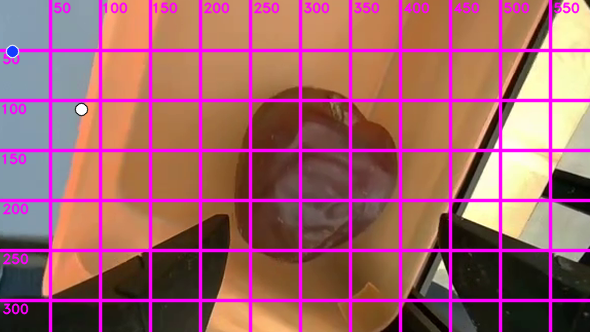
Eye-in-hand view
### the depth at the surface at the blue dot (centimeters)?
11.7

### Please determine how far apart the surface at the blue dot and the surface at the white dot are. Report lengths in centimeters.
2.7

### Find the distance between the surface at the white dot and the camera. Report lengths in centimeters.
13.1

